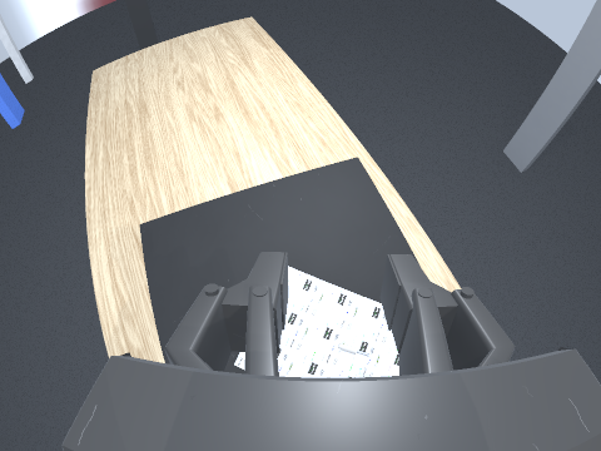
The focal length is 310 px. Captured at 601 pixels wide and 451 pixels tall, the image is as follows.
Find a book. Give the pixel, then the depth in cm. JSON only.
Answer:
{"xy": [328, 327], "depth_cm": 39.0}

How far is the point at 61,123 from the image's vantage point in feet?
5.204

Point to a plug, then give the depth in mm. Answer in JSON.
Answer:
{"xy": [351, 350], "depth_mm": 367}

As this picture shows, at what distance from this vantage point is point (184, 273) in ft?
1.438

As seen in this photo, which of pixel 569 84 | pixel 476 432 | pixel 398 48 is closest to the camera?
pixel 476 432

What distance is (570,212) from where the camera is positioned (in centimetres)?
131.0

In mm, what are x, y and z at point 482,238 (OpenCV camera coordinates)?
(822, 60, 1226)

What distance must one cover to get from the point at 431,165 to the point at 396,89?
61.0cm

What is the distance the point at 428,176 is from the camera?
1381 mm

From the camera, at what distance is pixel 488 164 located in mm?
1437

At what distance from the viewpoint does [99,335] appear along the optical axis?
100.1 centimetres

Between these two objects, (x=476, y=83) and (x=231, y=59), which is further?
(x=476, y=83)

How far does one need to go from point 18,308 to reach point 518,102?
3.350m

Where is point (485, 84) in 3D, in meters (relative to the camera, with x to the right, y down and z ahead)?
(1.349, -1.041, 1.819)

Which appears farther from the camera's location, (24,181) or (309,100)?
(24,181)

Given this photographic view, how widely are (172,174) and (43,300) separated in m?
1.169

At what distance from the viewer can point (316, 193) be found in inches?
20.00

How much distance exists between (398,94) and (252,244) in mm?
1600

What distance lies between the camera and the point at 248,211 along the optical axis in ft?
1.609
